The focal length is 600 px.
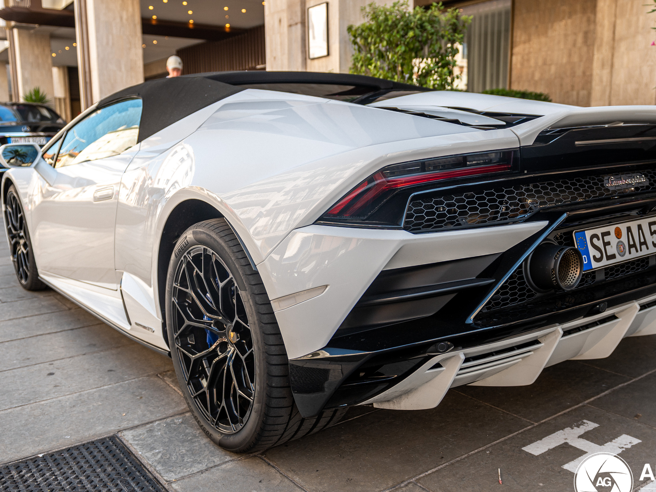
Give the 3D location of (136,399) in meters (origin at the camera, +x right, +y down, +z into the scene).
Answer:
(-0.76, 0.61, 2.42)

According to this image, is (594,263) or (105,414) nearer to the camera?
(594,263)

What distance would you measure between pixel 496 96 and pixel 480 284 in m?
0.92

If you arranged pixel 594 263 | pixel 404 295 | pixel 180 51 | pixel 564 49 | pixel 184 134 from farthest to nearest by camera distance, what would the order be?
1. pixel 180 51
2. pixel 564 49
3. pixel 184 134
4. pixel 594 263
5. pixel 404 295

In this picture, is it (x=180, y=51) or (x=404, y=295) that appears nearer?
(x=404, y=295)

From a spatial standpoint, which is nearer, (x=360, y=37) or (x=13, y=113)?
(x=360, y=37)

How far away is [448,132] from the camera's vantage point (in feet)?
5.37

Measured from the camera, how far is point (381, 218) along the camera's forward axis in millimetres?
1524

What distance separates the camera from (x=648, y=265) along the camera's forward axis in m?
2.07

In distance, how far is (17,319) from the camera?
11.6ft

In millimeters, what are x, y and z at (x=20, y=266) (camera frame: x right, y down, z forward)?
(-2128, 143, 4193)

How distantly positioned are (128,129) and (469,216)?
1.69 metres

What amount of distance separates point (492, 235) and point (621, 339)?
727mm

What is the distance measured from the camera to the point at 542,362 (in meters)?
1.75

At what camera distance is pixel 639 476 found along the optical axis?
1.76 m

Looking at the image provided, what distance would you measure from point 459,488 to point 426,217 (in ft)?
2.60

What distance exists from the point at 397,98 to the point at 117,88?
43.7 ft

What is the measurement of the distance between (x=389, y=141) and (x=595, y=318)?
86cm

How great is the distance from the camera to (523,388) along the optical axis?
94.2 inches

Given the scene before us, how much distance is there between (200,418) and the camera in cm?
208

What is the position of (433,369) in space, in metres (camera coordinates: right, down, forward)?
(0.27, 0.32, 1.58)

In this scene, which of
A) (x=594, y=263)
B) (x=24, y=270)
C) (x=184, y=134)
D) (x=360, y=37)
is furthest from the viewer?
(x=360, y=37)

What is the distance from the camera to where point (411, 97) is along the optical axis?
7.95 feet
